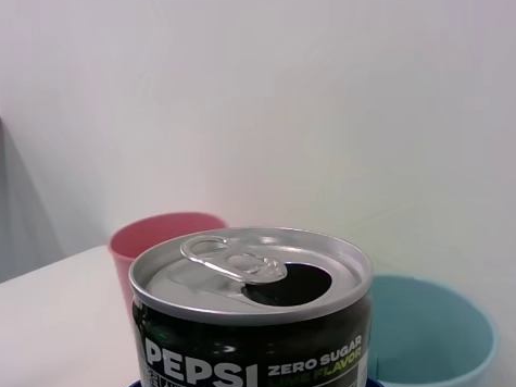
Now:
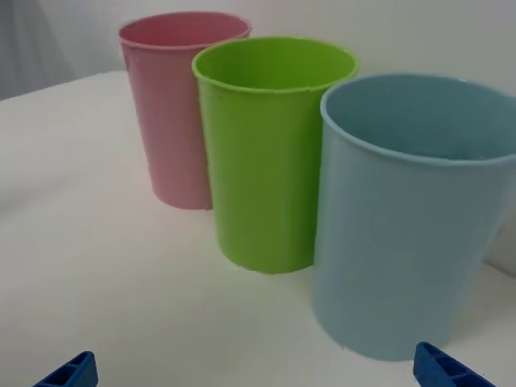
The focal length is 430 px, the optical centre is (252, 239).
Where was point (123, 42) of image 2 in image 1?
[112, 258]
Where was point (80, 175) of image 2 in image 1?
[71, 368]
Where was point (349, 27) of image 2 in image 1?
[312, 221]
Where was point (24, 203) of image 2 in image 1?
out of view
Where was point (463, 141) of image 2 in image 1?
[428, 334]
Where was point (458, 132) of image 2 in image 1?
[422, 325]
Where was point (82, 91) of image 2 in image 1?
[71, 273]
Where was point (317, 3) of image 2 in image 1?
[282, 202]
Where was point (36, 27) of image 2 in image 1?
[28, 208]
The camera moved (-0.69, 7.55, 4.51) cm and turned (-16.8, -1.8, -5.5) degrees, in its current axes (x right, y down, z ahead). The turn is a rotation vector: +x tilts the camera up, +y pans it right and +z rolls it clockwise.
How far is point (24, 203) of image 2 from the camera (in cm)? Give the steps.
In image 1: out of view, so can't triangulate
Estimated depth ≈ 63.0 cm
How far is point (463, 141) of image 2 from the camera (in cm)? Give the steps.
In image 1: (428, 334)
Lens distortion: small
Without the rotation = (428, 334) rotated by (16.8, 1.8, 5.5) degrees = (435, 224)
Shift in y = 224 - 141 = 83 px
Pixels from centre = 224 - 239 = -15 px
Depth = (focal length × move down - pixels from centre × move ahead) / shift = (430 × 7.55 - (-15) × 4.51) / 83 = (3246.5 - (-67.65)) / 83 = 3314.15 / 83 = 39.9 cm
